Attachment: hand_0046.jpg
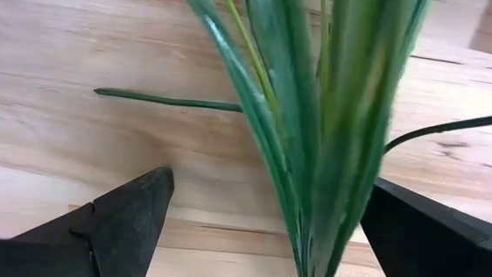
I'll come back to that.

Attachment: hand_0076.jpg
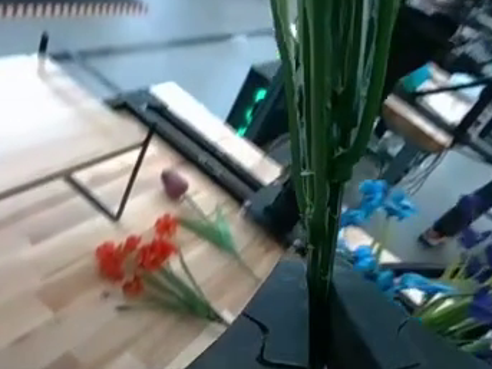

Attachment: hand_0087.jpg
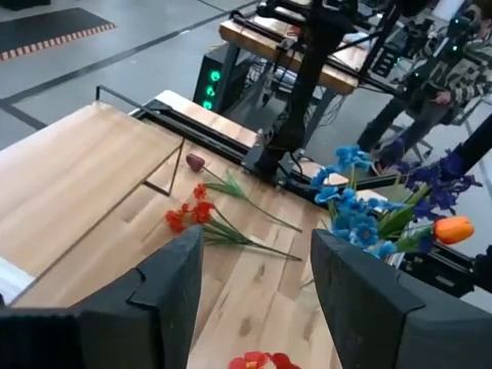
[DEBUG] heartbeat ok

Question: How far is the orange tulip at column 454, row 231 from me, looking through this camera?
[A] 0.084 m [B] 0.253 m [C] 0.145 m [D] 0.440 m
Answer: D

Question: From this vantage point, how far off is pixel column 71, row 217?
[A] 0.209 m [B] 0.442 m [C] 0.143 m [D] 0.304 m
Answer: B

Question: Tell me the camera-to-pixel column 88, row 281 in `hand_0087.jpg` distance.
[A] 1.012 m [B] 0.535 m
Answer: B

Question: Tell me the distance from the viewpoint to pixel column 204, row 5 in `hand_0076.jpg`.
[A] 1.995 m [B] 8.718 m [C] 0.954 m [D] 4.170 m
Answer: D

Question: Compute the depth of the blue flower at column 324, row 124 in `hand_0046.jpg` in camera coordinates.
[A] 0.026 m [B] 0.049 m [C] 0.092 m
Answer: C

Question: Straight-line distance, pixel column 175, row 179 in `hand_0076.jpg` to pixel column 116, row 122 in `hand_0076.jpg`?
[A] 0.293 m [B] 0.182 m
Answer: B

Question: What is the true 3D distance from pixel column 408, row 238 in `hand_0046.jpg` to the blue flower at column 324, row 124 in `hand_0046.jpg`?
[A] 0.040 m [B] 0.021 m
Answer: A

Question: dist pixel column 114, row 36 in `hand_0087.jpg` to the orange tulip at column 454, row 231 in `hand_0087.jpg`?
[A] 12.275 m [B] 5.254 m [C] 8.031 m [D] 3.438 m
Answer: D

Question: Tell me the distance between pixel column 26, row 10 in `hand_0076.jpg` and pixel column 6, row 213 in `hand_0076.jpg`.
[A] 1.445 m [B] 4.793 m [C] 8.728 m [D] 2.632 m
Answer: D

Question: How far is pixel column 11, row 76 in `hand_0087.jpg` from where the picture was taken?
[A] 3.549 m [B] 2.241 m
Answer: B

